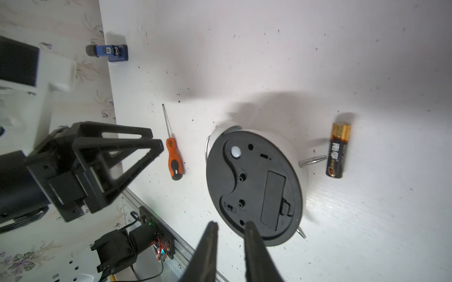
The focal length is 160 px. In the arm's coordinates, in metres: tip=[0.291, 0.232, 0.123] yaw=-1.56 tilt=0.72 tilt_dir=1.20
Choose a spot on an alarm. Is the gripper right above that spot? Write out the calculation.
Alarm: pixel (254, 185)
Going straight down, the gripper lands at: (275, 184)
Error right in the picture ≈ -0.021 m
Error up in the picture ≈ -0.009 m
Picture right, in the arm's axes = (cos(yaw), sin(yaw)) = (cos(-1.56), sin(-1.56)) = (0.011, -1.000)
Picture up, in the arm's axes = (-sin(yaw), cos(yaw)) = (1.000, 0.011)
Move = error right × picture right + error up × picture up = -0.021 × (0.011, -1.000) + (-0.009) × (1.000, 0.011) = (-0.009, 0.021) m
Goal = tip + move = (0.291, 0.232) + (-0.009, 0.021) = (0.282, 0.253) m
Distance to move = √((-0.009)² + 0.021²) = 0.023 m
Lined up (within 0.02 m)? 0.023 ≥ 0.02, so no
